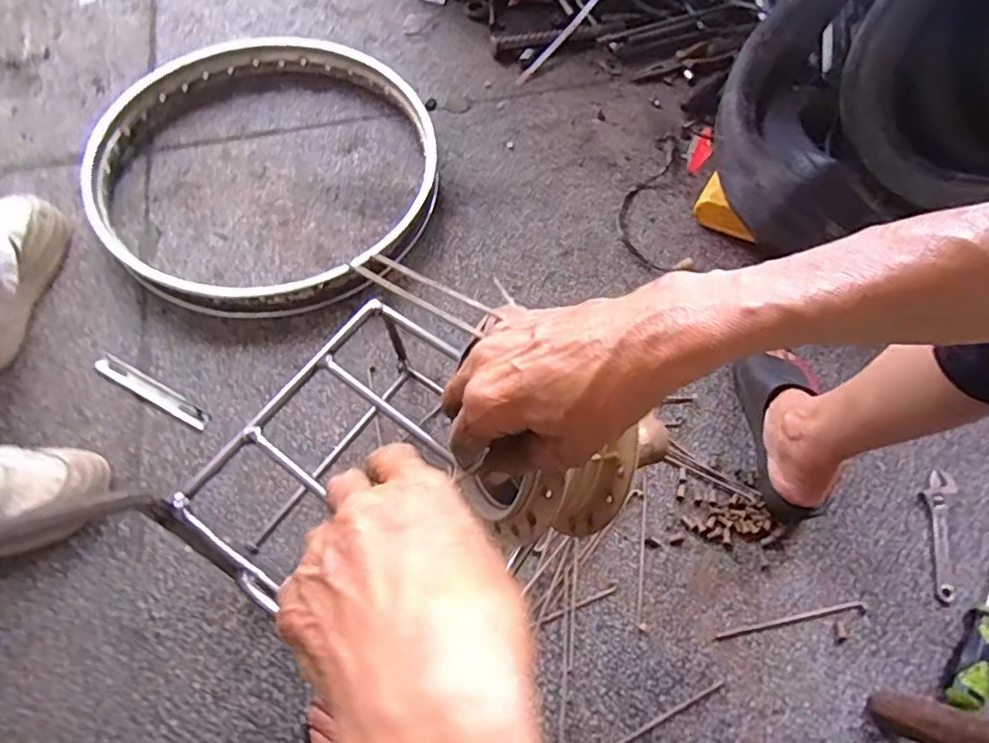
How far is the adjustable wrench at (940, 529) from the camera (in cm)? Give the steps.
Edges: (940, 470), (938, 602)
True span across the line of sight: about 14.7 cm
Span in pixels = sqrt((940 - 938)^2 + (602 - 470)^2) = 132 px
Focal length: about 580 px
Distance = focal length * true span / span in pixels = 580 * 14.7 / 132 = 64.6 cm
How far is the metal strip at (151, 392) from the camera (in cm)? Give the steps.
Edges: (98, 359), (207, 423)
True span across the line of sight: about 15.1 cm
Span in pixels = sqrt((207 - 98)^2 + (423 - 359)^2) = 126 px
Distance = focal length * true span / span in pixels = 580 * 15.1 / 126 = 69.5 cm
